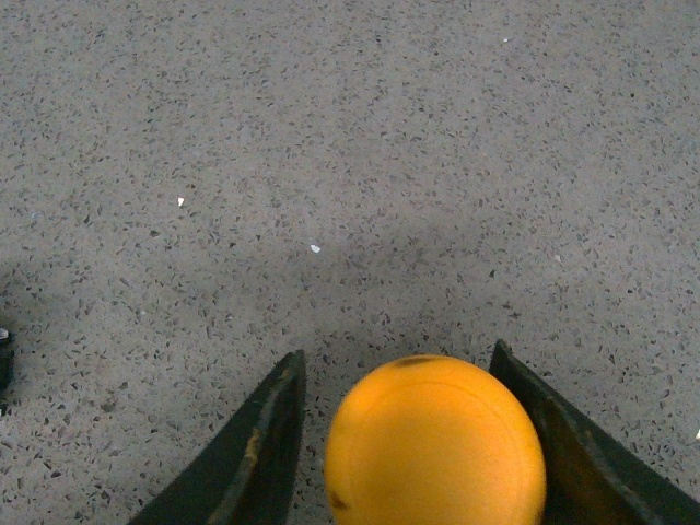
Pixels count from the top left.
Q1. Work out how far the point at [619, 254] is from the camera's viewpoint.
A1. 17.7 centimetres

Q2. Please tell me the depth of the yellow button at [436, 443] as seen from the camera.
A2. 7.2 centimetres

Q3. What's the 3D distance the point at [591, 321] to the yellow button at [436, 443]?
A3. 12.1 centimetres

Q4. At what distance from the camera does the point at [212, 283] appear?
A4. 16.3 centimetres

